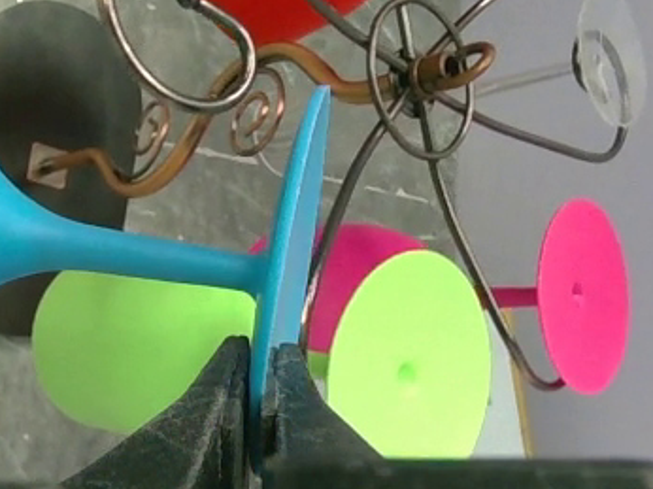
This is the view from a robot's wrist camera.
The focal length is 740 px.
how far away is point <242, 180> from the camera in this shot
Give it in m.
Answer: 0.604 metres
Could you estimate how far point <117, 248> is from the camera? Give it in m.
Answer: 0.144 metres
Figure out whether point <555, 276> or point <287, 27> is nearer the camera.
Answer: point <555, 276>
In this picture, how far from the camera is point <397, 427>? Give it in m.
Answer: 0.212 metres
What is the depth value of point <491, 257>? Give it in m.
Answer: 0.765 metres
